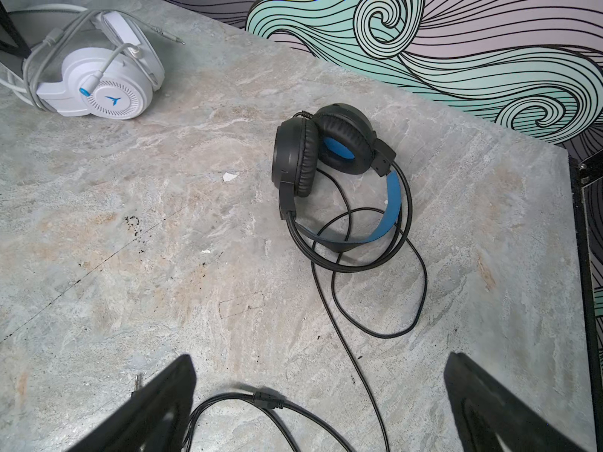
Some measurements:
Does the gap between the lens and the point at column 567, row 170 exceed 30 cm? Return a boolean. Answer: true
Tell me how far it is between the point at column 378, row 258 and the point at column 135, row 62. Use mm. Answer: about 439 mm
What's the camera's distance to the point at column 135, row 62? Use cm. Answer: about 38 cm
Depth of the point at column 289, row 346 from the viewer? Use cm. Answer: about 31 cm
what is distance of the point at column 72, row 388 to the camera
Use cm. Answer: about 29 cm
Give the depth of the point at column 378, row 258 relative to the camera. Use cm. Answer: about 35 cm
